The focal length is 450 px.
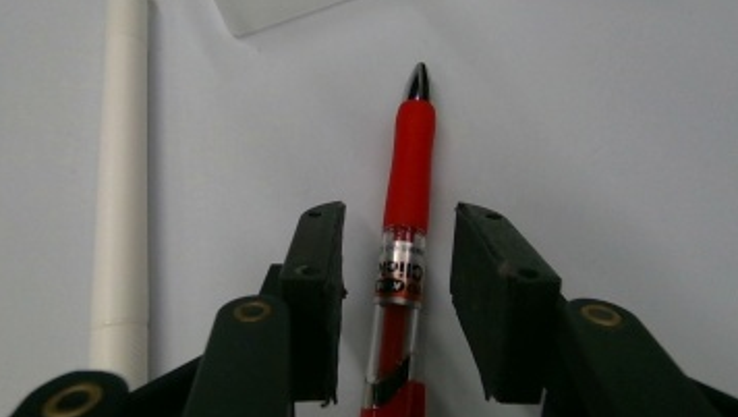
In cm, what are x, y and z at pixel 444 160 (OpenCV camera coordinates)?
(2.1, -1.4, 12.9)

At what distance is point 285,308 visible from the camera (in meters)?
0.07

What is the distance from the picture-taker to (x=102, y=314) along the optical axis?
108mm

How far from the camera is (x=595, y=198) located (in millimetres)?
124

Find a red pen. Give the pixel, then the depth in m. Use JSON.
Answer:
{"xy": [407, 227], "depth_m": 0.112}

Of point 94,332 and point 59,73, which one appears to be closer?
point 94,332

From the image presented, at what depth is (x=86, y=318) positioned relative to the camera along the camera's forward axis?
113mm

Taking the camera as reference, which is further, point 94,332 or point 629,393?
point 94,332

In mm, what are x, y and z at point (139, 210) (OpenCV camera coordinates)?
(-63, 1, 120)

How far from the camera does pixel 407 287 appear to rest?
107mm

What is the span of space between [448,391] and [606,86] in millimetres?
101

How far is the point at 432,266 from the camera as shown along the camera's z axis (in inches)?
4.64

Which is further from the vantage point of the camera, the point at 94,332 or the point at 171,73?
the point at 171,73

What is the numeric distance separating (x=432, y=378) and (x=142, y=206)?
3.49 inches

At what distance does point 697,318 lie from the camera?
112 mm

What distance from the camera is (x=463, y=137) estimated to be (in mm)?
132

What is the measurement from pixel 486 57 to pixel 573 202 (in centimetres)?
5.3
